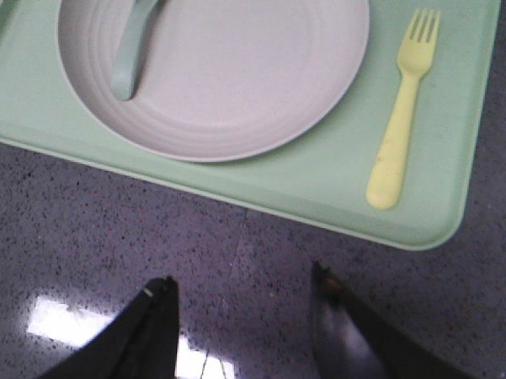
| nearer to end effector the plate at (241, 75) vs the pale yellow fork | The plate |
